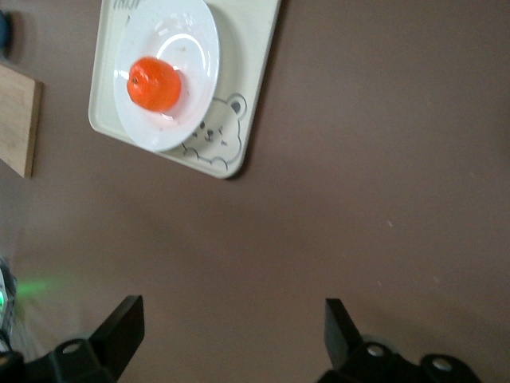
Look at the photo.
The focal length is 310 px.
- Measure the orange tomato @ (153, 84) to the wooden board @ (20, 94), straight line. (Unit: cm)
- 58.5 cm
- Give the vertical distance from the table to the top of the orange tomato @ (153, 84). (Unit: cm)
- 6.8 cm
